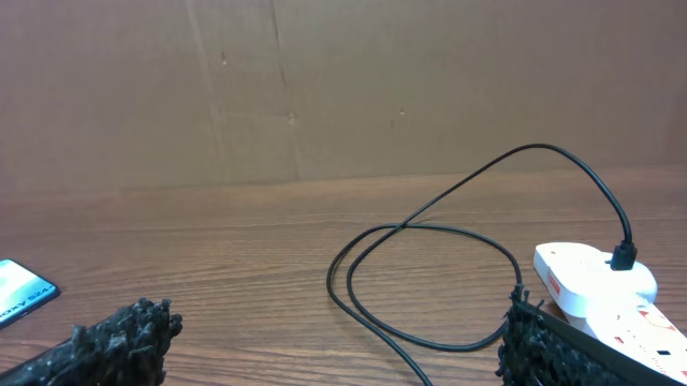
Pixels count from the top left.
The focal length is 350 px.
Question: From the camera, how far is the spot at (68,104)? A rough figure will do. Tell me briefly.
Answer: The spot at (68,104) sits 0.65 meters from the camera.

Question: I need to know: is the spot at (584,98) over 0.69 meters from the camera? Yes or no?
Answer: No.

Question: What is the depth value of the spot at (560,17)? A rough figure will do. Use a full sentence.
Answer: The spot at (560,17) appears at a camera distance of 0.50 meters.

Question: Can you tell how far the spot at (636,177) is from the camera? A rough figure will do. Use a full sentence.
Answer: The picture puts the spot at (636,177) at a depth of 0.53 meters.

